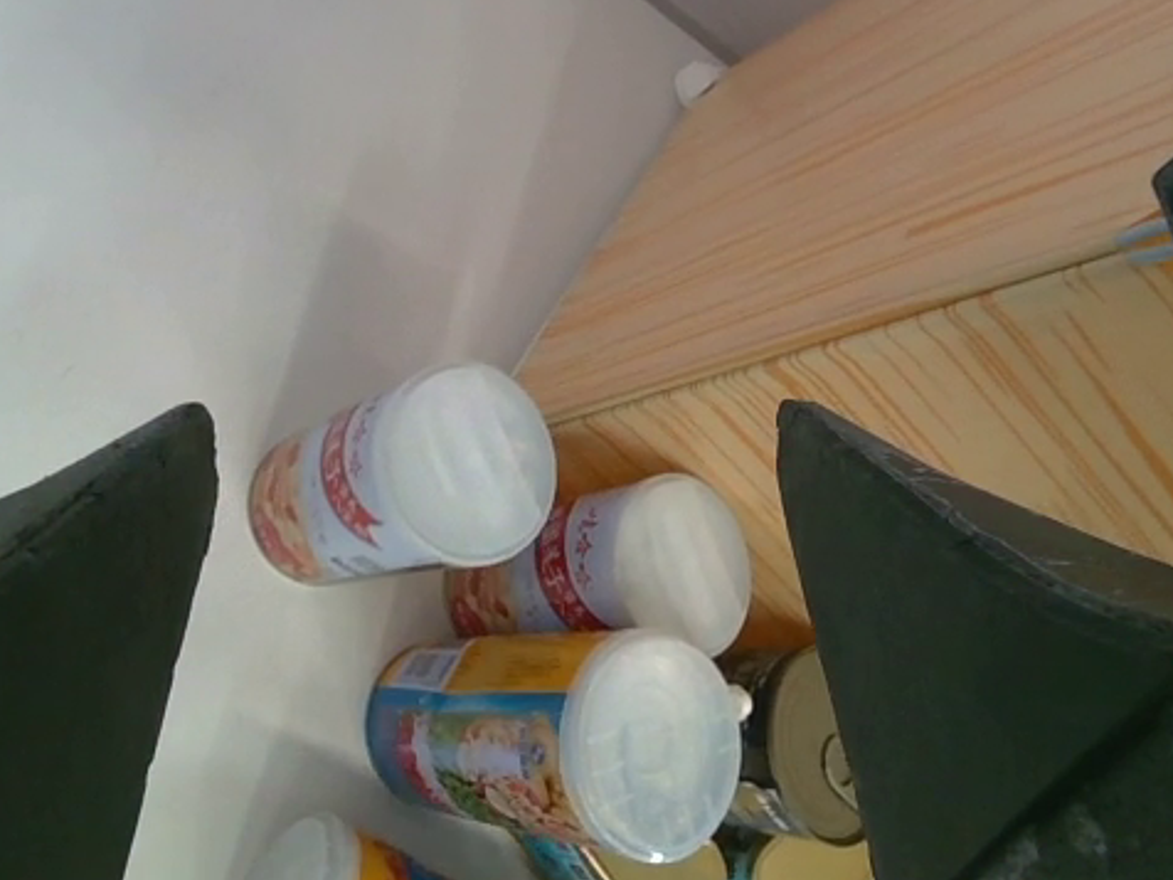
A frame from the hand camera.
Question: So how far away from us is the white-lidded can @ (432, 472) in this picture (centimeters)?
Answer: 29.9 cm

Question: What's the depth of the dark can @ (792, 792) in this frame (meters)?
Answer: 0.350 m

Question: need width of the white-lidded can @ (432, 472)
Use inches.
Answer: 2.3 in

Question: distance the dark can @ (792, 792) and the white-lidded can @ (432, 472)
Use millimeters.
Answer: 187 mm

